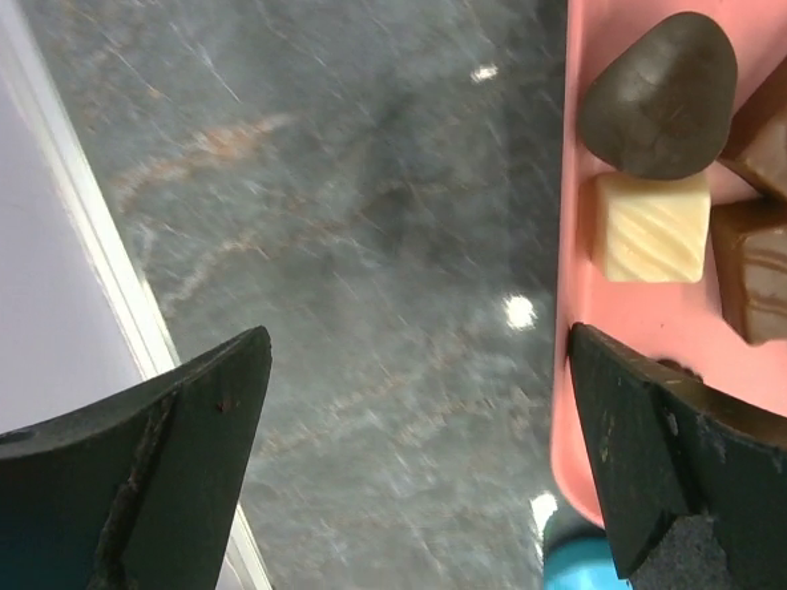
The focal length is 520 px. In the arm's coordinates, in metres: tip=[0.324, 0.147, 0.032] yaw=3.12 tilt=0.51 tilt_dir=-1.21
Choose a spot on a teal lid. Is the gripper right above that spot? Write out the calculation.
Teal lid: at (580, 564)
Where the gripper would land: (430, 308)
Gap right in the image ≈ 0.056 m
Gap up in the image ≈ -0.095 m
Image right, in the arm's axes = (cos(yaw), sin(yaw)) = (cos(3.12), sin(3.12)) = (-1.000, 0.022)
Image up, in the arm's axes = (-sin(yaw), cos(yaw)) = (-0.022, -1.000)
Move = gap right · image right + gap up · image up = 0.056 · (-1.000, 0.022) + (-0.095) · (-0.022, -1.000) = (-0.054, 0.096) m
Goal = tip + move = (0.324, 0.147) + (-0.054, 0.096) = (0.270, 0.243) m
Length of the move = √((-0.054)² + 0.096²) = 0.110 m
Lined up (within 0.02 m)? 0.110 ≥ 0.02, so no
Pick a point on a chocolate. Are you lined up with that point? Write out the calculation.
Chocolate: at (766, 238)
Where the gripper would land: (430, 308)
Gap right in the image ≈ 0.082 m
Gap up in the image ≈ 0.037 m
Image right, in the arm's axes = (cos(yaw), sin(yaw)) = (cos(3.12), sin(3.12)) = (-1.000, 0.022)
Image up, in the arm's axes = (-sin(yaw), cos(yaw)) = (-0.022, -1.000)
Move = gap right · image right + gap up · image up = 0.082 · (-1.000, 0.022) + 0.037 · (-0.022, -1.000) = (-0.083, -0.035) m
Goal = tip + move = (0.324, 0.147) + (-0.083, -0.035) = (0.241, 0.112) m
Length of the move = √((-0.083)² + (-0.035)²) = 0.090 m
Lined up (within 0.02 m)? 0.090 ≥ 0.02, so no
